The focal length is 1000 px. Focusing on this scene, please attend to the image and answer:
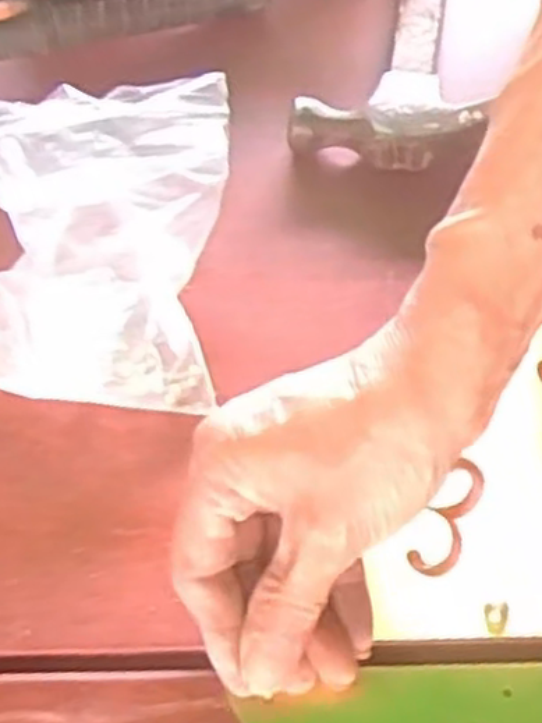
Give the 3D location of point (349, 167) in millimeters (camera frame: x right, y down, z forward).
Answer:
(37, -91, 466)

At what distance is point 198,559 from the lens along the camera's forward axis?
324 mm

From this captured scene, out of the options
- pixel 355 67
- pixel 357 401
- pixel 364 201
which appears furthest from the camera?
pixel 355 67

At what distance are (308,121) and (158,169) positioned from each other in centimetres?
9.4

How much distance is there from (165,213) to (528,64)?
0.533 ft

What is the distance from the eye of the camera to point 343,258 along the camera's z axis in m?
0.44

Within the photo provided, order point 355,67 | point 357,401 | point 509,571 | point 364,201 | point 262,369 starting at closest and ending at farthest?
point 357,401
point 509,571
point 262,369
point 364,201
point 355,67

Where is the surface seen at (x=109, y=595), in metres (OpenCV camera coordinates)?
(-0.059, 0.085, 0.371)

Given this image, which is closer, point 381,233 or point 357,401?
point 357,401

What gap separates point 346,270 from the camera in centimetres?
43.6

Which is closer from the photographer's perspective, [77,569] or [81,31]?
[77,569]

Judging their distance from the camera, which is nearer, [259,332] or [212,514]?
[212,514]

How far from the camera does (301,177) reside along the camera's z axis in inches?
18.44

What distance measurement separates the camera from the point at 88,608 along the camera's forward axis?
368 mm

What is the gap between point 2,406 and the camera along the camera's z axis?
0.41 metres

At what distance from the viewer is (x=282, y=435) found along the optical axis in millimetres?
305

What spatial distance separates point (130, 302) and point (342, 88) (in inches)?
7.61

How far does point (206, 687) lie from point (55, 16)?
1.052 ft

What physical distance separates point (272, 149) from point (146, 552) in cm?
20.7

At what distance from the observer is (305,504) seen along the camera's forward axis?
11.81 inches

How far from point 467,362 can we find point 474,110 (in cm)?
19.1

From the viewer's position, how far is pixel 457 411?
295 millimetres

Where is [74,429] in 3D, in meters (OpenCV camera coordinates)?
(-0.078, 0.027, 0.405)
